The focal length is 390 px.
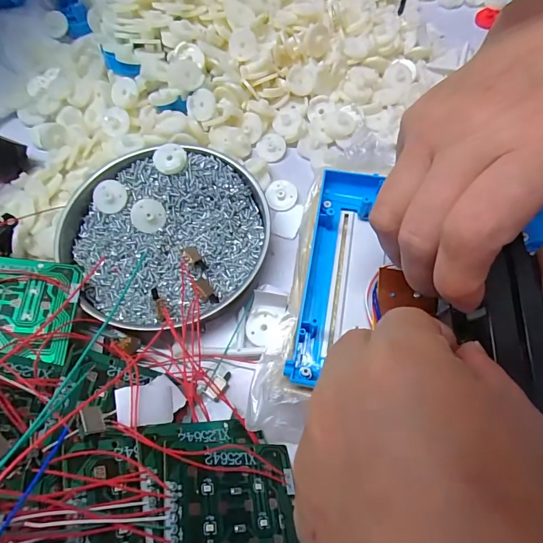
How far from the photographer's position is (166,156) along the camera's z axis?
0.895 feet

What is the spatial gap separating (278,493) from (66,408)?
0.112 metres

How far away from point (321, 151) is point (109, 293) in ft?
0.602

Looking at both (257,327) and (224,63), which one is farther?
(224,63)

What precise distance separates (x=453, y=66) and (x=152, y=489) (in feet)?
1.192

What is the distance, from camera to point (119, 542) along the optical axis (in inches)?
5.81

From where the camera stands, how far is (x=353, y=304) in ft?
0.735

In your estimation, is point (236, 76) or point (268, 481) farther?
point (236, 76)

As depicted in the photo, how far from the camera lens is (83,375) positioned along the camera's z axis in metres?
0.194

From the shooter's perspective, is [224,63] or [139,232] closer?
[139,232]

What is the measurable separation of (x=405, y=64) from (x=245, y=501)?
33.6cm

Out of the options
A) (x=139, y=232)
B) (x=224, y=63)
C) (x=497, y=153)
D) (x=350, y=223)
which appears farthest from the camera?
(x=224, y=63)

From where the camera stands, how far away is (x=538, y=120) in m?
0.133

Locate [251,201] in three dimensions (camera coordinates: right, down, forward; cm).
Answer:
(-1.4, -4.9, 27.3)

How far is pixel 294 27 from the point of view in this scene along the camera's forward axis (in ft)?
1.023

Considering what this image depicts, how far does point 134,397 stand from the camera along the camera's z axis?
0.195 m

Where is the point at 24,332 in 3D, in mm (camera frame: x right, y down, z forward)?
(-133, 33, 207)

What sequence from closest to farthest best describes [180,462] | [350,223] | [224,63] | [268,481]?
1. [180,462]
2. [268,481]
3. [350,223]
4. [224,63]

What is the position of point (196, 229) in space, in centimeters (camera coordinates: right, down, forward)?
(-5.2, -3.0, 27.1)

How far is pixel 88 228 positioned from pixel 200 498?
18.9 cm

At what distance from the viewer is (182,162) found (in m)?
0.272

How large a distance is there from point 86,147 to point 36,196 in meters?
0.053

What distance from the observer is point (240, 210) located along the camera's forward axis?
27.3 cm
